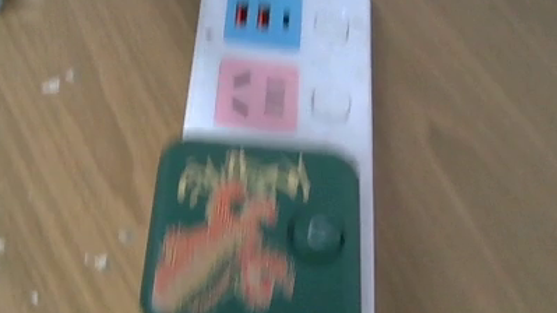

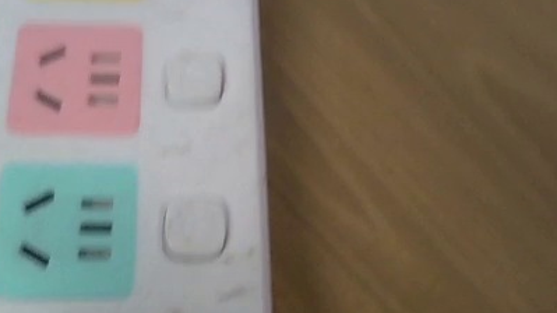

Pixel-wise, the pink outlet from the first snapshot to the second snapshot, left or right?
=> Left
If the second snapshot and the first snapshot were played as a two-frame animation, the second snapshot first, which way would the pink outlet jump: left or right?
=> Right
